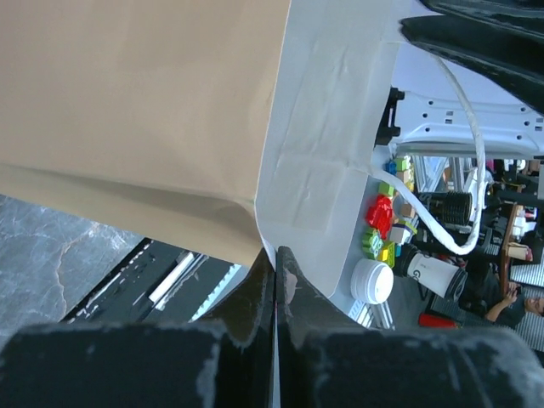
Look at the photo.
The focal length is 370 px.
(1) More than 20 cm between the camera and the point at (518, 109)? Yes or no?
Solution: Yes.
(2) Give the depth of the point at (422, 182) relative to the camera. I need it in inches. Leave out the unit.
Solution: 41.1
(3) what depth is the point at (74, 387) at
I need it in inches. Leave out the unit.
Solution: 1.2
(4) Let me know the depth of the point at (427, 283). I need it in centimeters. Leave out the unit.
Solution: 87.0
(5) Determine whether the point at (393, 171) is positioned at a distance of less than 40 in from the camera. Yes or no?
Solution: Yes.
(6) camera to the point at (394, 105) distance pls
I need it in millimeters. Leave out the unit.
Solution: 474
